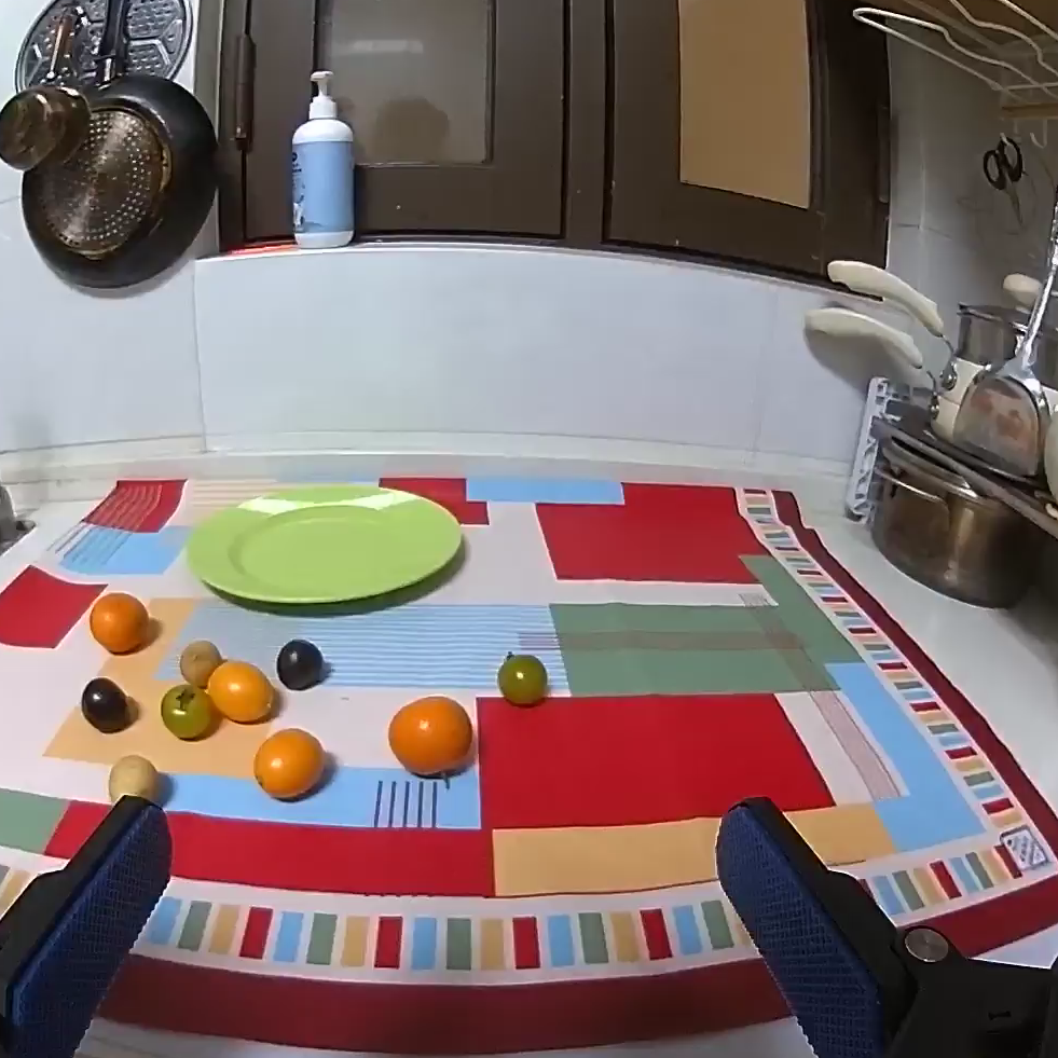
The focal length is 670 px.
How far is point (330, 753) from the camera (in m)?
0.330
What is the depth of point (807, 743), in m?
0.334
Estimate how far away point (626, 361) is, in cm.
60.5
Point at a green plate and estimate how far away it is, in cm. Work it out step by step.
Position in the image: (312, 545)
Opposite edges: (187, 554), (460, 533)
Size in the image = √((460 - 187)² + (554 - 533)²) = 274 px
Real size ≈ 21.7 cm
Depth = focal length · real size / size in the image = 670 · 21.7 / 274 = 53.1 cm
